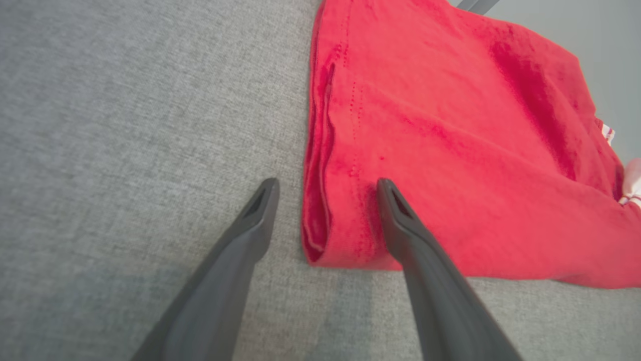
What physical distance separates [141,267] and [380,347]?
3.57 inches

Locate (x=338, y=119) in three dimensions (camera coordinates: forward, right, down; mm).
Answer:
(114, 8, -24)

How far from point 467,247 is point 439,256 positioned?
6.7 cm

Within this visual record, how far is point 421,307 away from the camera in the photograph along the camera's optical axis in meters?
0.066

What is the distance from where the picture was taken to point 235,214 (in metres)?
0.088

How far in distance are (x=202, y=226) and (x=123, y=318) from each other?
3.3cm

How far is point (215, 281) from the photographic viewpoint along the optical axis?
0.062m

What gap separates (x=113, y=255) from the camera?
0.071m

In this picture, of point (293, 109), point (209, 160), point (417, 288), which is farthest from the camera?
point (293, 109)

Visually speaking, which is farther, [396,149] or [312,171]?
[396,149]

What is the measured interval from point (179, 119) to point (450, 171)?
0.135 meters

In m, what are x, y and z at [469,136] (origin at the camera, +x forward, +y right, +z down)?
(0.148, 0.090, -0.021)

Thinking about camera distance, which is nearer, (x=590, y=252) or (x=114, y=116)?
(x=114, y=116)

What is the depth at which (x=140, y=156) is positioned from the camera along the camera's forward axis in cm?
8.2

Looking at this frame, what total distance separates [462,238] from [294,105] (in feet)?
0.350

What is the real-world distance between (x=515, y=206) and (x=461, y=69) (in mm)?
106

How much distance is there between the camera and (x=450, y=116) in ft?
0.516

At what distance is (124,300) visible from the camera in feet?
0.226

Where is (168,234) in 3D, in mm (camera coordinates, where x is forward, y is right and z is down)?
(78, -50, 21)

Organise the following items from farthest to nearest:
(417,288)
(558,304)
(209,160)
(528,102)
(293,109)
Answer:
(528,102)
(558,304)
(293,109)
(209,160)
(417,288)

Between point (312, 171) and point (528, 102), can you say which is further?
point (528, 102)

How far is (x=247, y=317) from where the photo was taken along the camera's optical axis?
8.0cm

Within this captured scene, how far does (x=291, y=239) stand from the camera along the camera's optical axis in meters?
0.094
